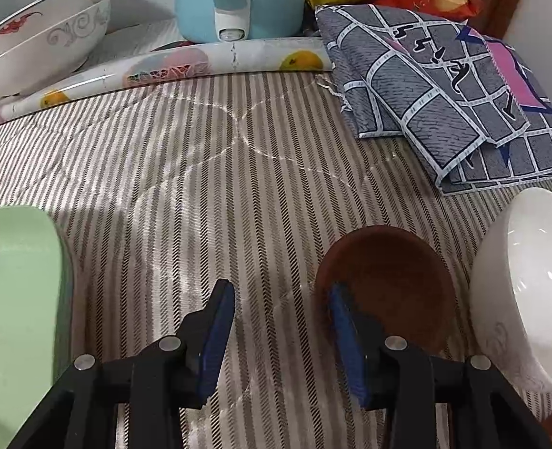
> Estimate how far the folded grey checked cloth at x=444, y=96 lies from the dark brown bowl at x=392, y=287 in the physical scene.
My estimate is 123 millimetres.
> Tell me whether the dark brown bowl at x=392, y=287 is closer to the camera than the point at x=406, y=56.
Yep
> Depth to the folded grey checked cloth at x=444, y=96, please.
Roughly 151 millimetres.
